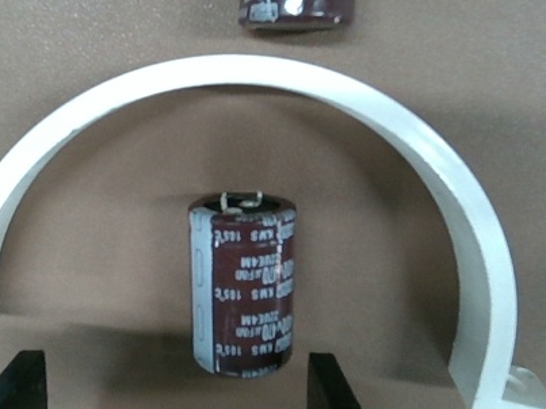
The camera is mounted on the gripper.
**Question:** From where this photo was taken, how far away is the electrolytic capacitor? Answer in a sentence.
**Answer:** It's 13.9 centimeters away.

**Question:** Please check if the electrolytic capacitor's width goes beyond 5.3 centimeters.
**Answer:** No.

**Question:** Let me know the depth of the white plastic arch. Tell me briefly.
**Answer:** Maybe 13.1 centimeters.

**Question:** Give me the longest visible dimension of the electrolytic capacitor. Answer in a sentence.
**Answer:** That's around 5.2 centimeters.

